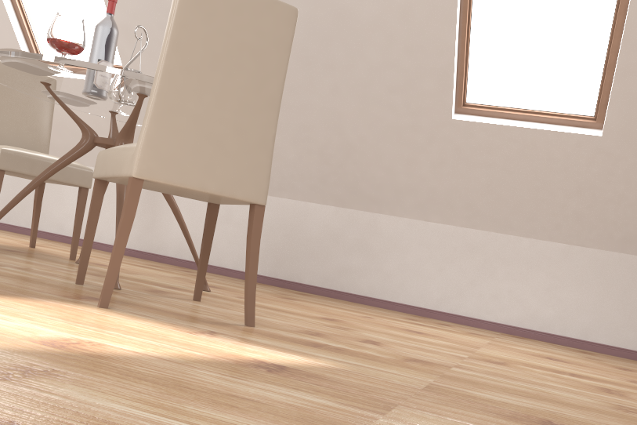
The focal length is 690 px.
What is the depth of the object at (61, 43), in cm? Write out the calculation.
Opposite edges: (58, 12), (58, 52)
True size ≈ 14.5 cm
Size in the image = 52 − 12 = 40 px
Depth = focal length × true size ÷ size in the image = 690 × 14.5 ÷ 40 = 250.1 cm
